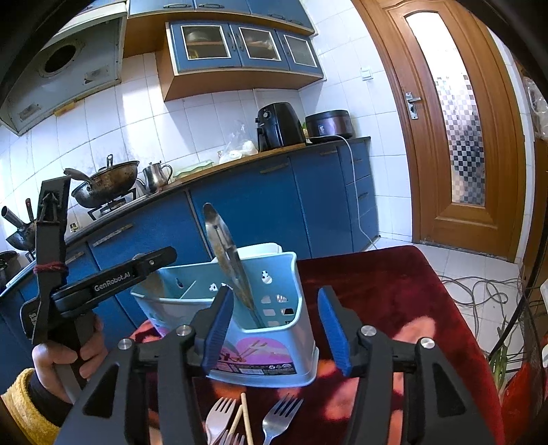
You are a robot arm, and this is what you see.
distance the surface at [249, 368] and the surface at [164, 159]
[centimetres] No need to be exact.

114 cm

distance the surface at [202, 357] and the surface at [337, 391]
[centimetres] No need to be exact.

18 cm

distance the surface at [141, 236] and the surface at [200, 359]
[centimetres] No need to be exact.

64 cm

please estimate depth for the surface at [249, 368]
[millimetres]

188 mm

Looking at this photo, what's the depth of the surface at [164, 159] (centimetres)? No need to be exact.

98 cm

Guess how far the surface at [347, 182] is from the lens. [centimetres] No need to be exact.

117 cm

